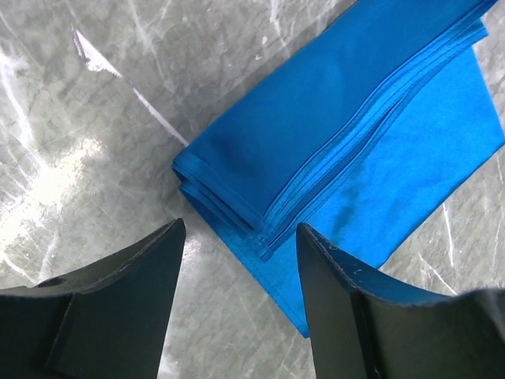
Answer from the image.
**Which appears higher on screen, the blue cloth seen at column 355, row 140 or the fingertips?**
the blue cloth seen at column 355, row 140

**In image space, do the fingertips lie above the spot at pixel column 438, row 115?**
no

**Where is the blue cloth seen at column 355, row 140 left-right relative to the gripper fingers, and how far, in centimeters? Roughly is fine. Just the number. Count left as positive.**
-8

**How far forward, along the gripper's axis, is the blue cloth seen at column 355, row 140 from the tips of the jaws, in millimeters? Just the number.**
81

